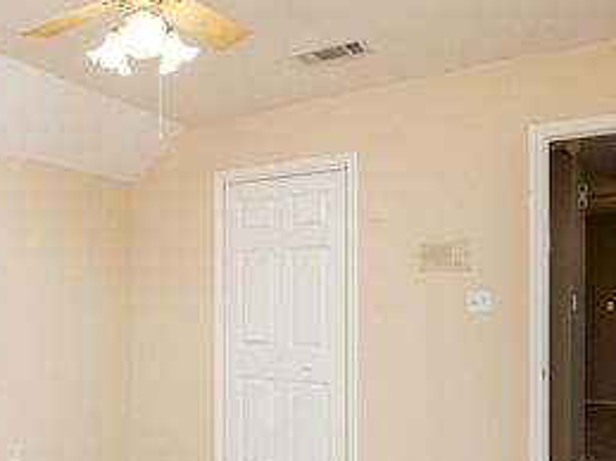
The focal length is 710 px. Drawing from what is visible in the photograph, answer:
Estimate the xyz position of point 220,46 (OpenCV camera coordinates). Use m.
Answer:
(-0.31, -0.63, 2.48)

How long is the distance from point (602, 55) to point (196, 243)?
98.3 inches

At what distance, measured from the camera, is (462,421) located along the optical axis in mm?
3893

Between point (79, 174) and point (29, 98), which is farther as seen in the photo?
point (79, 174)

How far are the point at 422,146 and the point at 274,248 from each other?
1073mm

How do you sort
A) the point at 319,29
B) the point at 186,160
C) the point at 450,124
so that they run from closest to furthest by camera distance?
the point at 319,29
the point at 450,124
the point at 186,160

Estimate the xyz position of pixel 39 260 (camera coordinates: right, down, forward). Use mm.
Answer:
(-1680, 178, 4208)

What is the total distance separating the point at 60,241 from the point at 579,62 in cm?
302

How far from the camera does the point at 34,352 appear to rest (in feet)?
13.5

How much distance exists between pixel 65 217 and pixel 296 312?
5.29ft

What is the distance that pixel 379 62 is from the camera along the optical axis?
3880mm

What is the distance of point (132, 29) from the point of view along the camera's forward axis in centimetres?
201

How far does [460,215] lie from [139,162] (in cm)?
219

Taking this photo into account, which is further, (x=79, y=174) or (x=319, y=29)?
(x=79, y=174)

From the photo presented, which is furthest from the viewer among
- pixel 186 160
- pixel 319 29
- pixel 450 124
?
pixel 186 160

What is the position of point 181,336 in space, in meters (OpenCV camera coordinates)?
(-0.88, 0.73, 4.79)

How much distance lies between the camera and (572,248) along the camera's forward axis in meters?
6.08

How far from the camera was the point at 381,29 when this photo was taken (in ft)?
11.3

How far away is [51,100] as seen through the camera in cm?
395

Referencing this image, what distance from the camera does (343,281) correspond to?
4.33 metres

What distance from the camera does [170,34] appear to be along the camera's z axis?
7.06 ft

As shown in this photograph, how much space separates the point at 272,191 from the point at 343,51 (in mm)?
1186

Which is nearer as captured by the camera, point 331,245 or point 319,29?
point 319,29
